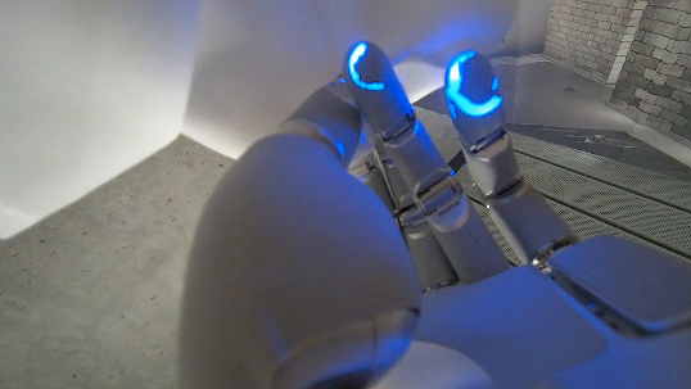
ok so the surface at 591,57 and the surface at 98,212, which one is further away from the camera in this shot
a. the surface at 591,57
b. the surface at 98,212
b
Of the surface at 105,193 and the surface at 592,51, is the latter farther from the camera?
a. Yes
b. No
b
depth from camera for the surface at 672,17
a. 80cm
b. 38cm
b
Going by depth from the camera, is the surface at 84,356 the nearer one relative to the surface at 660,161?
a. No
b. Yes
a
